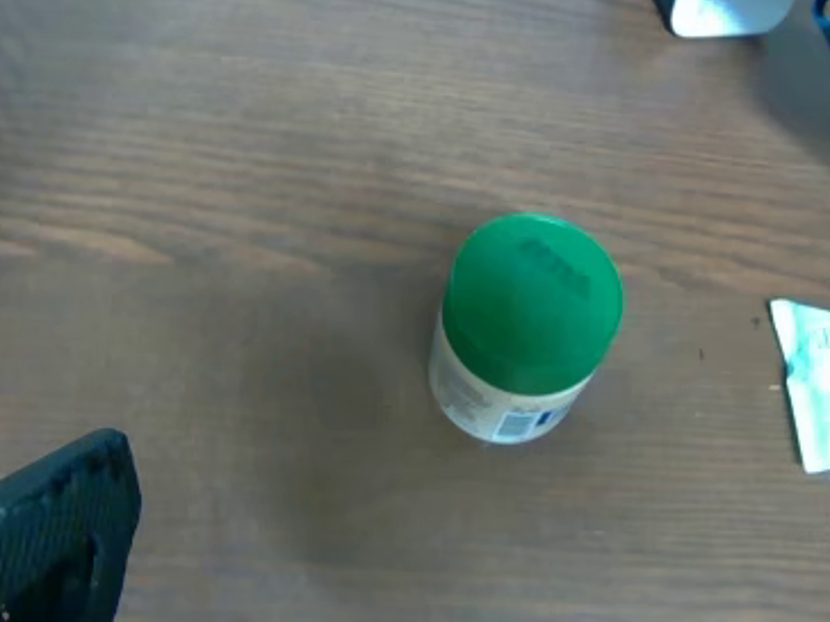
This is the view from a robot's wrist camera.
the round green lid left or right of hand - Right.
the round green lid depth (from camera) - 27 cm.
